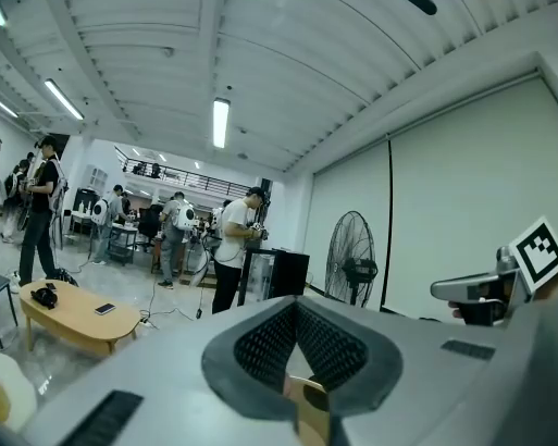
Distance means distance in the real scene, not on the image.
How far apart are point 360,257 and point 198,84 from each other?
8.765 feet

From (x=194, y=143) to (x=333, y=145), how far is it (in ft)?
9.751

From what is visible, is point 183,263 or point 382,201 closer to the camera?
point 382,201

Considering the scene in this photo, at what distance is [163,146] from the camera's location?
322.2 cm

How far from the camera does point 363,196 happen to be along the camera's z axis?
1903 millimetres

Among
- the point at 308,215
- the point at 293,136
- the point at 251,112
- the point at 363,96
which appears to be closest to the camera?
the point at 363,96

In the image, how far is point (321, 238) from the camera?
2.641 metres

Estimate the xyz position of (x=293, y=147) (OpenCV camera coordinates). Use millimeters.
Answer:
(254, -1434, 2902)

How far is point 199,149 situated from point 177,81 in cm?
198.4

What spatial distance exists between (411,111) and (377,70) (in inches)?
21.25

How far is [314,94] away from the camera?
5.245 feet

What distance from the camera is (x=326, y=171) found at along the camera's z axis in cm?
280.0

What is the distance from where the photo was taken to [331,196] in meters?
2.574

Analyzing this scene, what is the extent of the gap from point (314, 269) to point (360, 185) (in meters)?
1.535

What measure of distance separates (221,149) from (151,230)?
2587 millimetres

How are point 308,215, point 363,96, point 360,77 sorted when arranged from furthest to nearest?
point 308,215 > point 363,96 > point 360,77

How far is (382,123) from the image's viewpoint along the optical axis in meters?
1.424

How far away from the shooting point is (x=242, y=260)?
5.485ft

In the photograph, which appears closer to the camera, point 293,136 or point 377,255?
point 377,255

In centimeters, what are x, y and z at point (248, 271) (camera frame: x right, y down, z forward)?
(-27.6, 43.7, 145.1)

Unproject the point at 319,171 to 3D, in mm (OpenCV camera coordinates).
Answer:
(780, -1012, 3034)

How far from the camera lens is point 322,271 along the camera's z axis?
2480mm

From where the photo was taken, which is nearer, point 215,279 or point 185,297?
point 185,297
